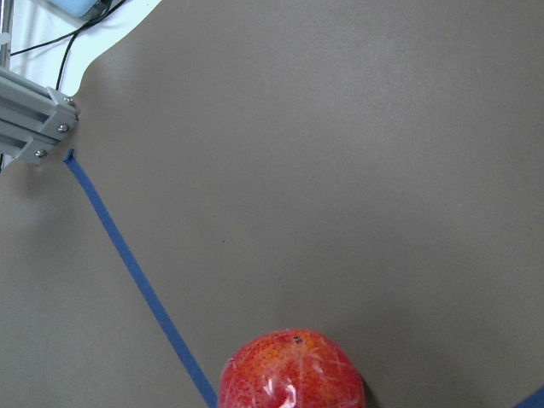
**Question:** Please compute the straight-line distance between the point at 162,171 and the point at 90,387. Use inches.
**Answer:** 7.0 inches

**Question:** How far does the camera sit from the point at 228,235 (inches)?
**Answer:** 11.2 inches

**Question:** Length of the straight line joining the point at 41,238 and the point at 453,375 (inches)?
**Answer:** 13.6 inches

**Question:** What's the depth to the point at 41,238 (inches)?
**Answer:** 14.0 inches

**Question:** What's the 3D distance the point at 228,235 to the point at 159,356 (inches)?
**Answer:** 4.0 inches

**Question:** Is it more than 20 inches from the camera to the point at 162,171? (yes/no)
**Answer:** No

